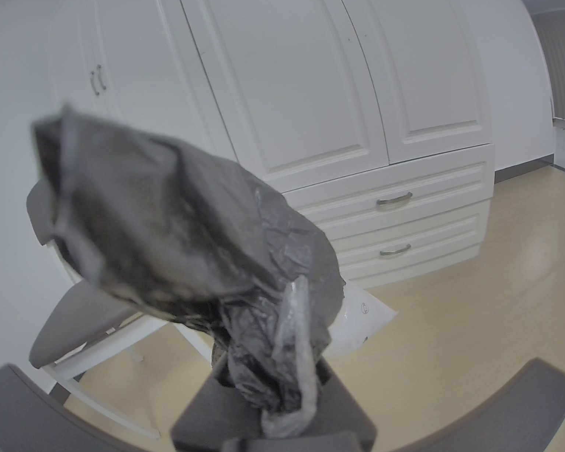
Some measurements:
What's the distance to the point at (320,173) from the camera position? No need to be exact. Say it as you would aloud.
Answer:
Five hundred two millimetres
distance camera the point at (300,120)
No need to be exact. Say it as you would aloud.
Answer:
Four hundred forty-two millimetres
what is distance between the point at (239,106) and the point at (239,148)
No need to be exact. Say it as you would aloud.
Answer:
One hundred twelve millimetres
Determine the distance from the point at (300,120) to the point at (320,173). No need to be exact. Say it as you would aloud.
Answer:
One hundred fifty-one millimetres
Is the point at (385,73) less than 600 millimetres out from the lens?
Answer:
Yes
